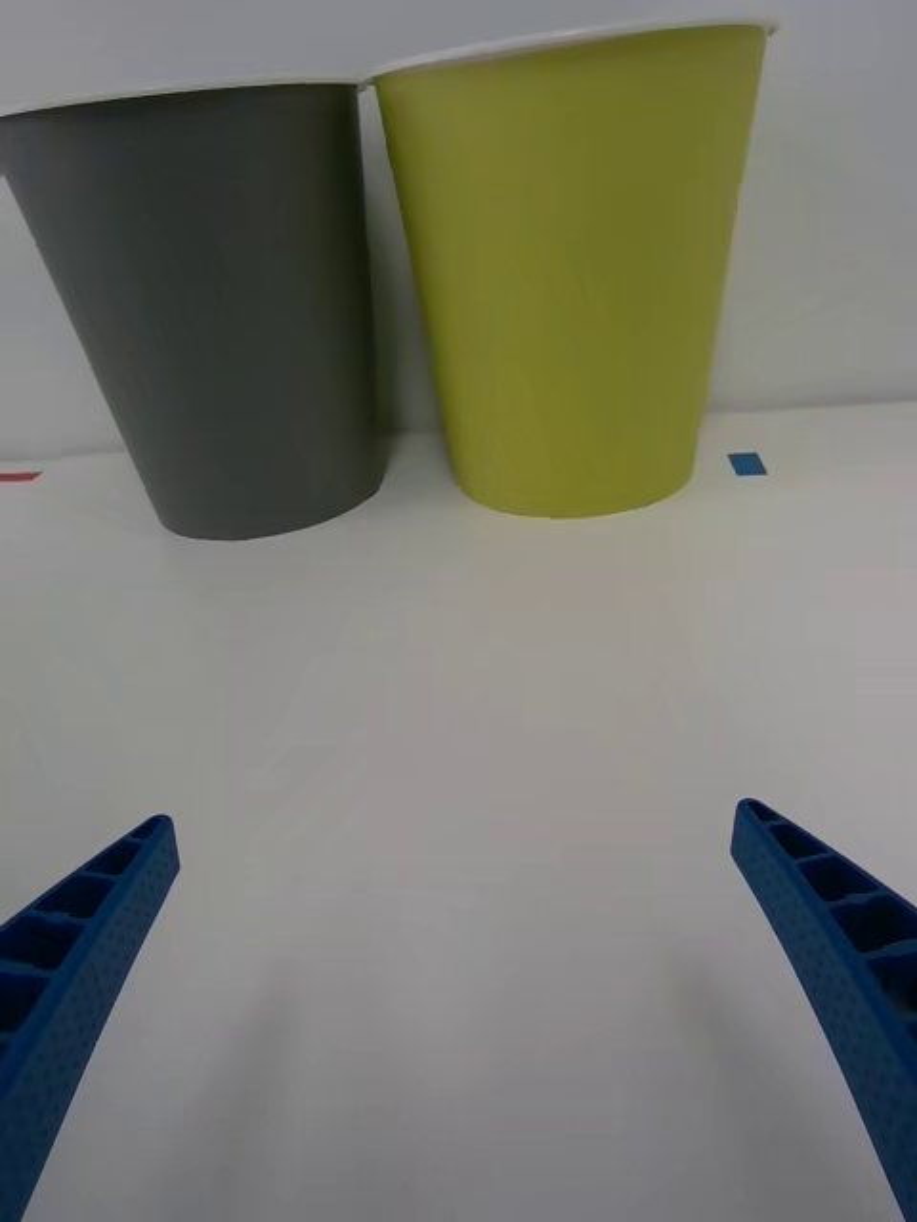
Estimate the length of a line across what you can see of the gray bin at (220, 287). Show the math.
Physical size: about 23.0 cm
Edges: (176, 94), (209, 538)
Size in pixels = sqrt((209 - 176)^2 + (538 - 94)^2) = 445 px
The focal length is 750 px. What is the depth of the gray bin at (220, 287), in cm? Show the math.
Depth = focal length * physical size / size in pixels = 750 * 23.0 / 445 = 38.8 cm
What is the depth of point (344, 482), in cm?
47.3
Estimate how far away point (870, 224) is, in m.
0.495
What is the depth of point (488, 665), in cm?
33.0
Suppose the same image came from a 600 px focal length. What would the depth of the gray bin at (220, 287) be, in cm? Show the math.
Depth = focal length * physical size / size in pixels = 600 * 23.0 / 445 = 31.0 cm
